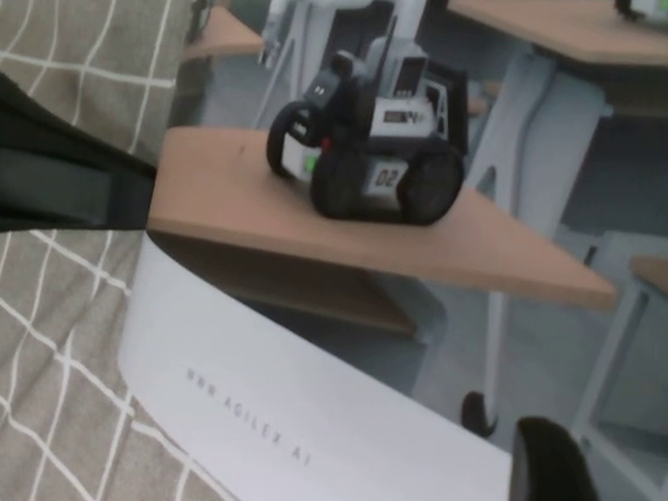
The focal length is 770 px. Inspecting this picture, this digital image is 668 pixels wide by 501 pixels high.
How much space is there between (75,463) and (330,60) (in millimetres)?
201

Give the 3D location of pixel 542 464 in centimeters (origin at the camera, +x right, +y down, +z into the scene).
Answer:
(2.6, 2.7, 9.6)

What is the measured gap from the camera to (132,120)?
12.24 inches

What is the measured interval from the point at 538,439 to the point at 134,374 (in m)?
0.177

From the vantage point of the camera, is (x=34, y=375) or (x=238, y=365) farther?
(x=34, y=375)

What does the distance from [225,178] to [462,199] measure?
0.079 metres

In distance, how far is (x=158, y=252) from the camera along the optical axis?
9.59 inches

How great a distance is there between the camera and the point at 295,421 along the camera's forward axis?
19.4 cm

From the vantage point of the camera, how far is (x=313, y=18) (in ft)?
0.659

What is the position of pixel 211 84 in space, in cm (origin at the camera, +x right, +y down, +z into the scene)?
(-3.6, -4.9, 23.1)

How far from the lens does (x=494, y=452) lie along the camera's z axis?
6.12 inches

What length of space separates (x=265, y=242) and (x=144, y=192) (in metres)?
0.073

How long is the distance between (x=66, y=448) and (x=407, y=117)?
0.702 feet

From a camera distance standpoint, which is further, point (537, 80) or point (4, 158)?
point (4, 158)

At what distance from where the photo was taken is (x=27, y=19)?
404 millimetres

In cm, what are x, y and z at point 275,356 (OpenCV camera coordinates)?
(-1.5, 2.8, 19.9)

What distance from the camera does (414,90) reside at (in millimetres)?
181

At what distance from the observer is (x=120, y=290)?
30.0cm

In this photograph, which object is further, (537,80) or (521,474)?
(537,80)

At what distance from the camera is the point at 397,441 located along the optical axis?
0.568 feet

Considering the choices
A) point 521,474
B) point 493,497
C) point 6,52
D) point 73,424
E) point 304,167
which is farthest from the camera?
point 6,52

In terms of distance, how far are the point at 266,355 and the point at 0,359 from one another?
22.2cm

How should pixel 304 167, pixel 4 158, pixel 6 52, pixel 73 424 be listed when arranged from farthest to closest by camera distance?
pixel 6 52 > pixel 73 424 > pixel 4 158 > pixel 304 167
